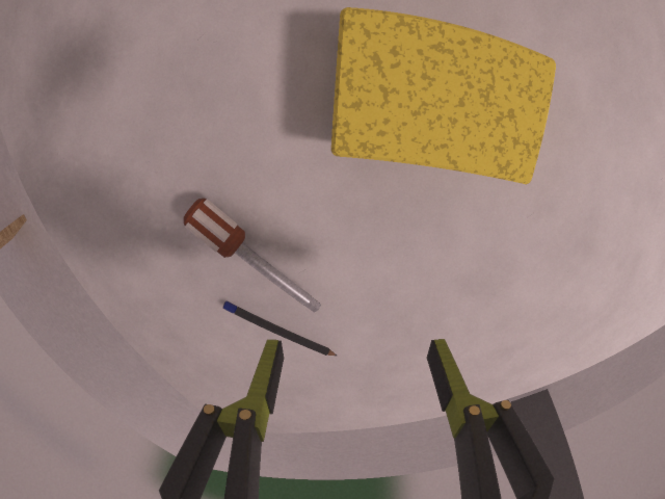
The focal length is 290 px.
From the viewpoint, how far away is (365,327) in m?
0.243

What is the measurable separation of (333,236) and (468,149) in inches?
4.12

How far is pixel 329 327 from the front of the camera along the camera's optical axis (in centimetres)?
24.5

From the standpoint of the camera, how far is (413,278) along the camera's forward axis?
211 mm

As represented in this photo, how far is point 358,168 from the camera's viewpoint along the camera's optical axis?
0.555ft

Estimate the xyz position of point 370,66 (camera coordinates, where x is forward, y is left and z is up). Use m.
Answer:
(0.108, -0.017, 0.080)

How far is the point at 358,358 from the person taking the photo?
268mm

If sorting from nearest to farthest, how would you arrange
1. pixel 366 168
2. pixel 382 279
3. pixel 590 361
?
pixel 366 168, pixel 382 279, pixel 590 361

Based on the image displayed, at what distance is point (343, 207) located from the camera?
18.4 cm

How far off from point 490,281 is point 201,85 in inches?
9.88

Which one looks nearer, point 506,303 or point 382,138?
point 382,138

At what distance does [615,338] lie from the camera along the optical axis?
0.837 feet

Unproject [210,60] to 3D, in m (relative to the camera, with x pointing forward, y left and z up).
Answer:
(0.135, 0.072, 0.111)

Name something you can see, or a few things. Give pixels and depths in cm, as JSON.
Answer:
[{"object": "screwdriver", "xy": [231, 242], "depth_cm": 17.7}, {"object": "pencil", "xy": [276, 329], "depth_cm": 24.3}, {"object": "sponge", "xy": [439, 96], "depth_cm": 11.3}]

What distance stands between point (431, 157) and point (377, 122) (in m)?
0.031

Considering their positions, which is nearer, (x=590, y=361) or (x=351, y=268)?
(x=351, y=268)

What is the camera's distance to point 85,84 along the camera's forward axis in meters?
0.135

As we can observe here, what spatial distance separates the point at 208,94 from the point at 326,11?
84mm
